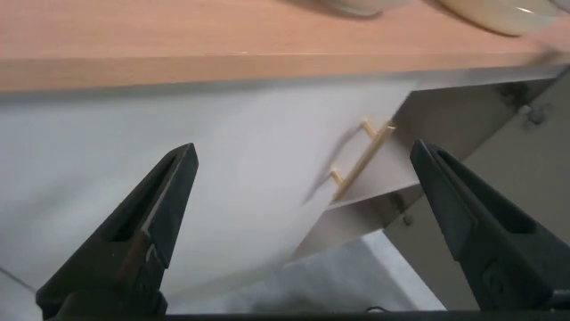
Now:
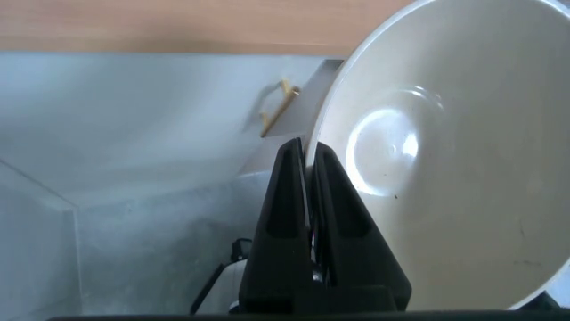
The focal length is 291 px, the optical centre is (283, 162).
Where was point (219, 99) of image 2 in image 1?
[295, 156]
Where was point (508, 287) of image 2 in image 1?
out of view
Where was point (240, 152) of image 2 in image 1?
[297, 230]
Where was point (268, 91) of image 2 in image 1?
[346, 140]
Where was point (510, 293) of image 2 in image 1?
out of view
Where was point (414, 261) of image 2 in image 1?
out of view
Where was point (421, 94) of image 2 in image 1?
out of view
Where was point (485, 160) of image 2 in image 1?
out of view
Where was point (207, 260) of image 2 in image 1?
out of view
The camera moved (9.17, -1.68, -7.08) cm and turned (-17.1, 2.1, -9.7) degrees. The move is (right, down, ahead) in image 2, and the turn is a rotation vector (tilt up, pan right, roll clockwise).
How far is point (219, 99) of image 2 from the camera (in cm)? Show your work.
Same point in image 1: (295, 156)
Lens distortion: small
Corrected for the turn = (295, 156) rotated by (17.1, -2.1, 9.7) degrees = (293, 68)
Disparity in x = 293 - 219 = 74 px
Pixels from centre = 293 - 283 = 10 px
Depth = (focal length * move right - pixels from centre * move ahead) / disparity = (291 * 9.17 - 10 * (-7.08)) / 74 = (2668.47 - (-70.8)) / 74 = 2739.27 / 74 = 37.0 cm
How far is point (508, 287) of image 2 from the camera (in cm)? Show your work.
Same point in image 1: out of view, so can't triangulate
Depth ≈ 14.0 cm
